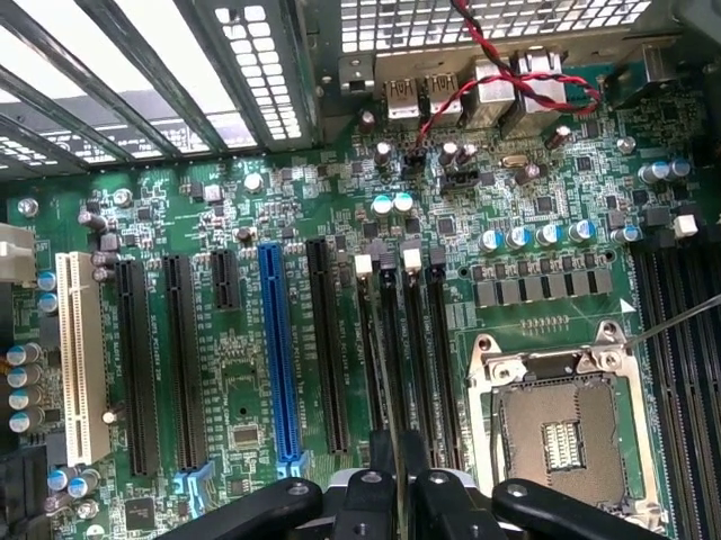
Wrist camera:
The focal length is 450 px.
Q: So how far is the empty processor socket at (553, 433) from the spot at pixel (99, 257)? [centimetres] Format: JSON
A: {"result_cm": 20.8}
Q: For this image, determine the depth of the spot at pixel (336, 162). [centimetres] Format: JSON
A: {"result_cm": 20.0}
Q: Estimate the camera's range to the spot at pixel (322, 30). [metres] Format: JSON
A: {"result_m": 0.150}
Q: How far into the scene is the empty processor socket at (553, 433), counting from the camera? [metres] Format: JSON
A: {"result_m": 0.190}
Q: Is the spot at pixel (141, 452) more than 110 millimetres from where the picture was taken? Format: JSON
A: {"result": true}
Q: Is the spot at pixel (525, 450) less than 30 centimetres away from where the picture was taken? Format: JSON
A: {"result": true}
